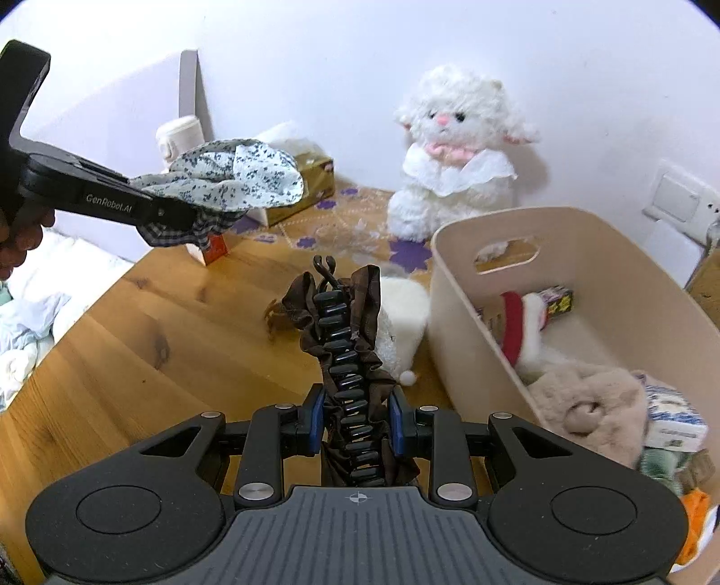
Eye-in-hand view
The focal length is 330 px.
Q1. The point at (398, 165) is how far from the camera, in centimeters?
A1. 48.8 cm

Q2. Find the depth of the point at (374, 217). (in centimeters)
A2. 46.9 cm

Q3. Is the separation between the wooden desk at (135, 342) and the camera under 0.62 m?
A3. yes

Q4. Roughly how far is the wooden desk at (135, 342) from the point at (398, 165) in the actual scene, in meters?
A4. 0.448 m

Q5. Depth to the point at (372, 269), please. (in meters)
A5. 0.143 m

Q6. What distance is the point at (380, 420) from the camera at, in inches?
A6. 4.7 in

